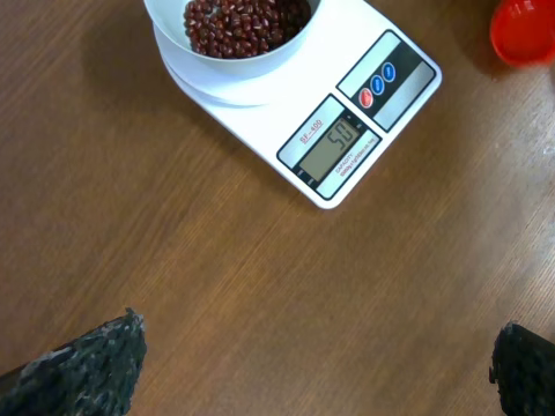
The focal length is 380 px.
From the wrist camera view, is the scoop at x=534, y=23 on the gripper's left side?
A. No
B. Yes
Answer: A
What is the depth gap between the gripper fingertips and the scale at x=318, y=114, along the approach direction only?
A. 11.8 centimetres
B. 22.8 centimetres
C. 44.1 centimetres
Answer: B
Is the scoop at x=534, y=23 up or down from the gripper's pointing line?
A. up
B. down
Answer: A
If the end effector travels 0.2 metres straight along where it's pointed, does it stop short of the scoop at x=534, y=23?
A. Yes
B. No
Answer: A
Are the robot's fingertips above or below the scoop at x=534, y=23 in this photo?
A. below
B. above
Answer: A
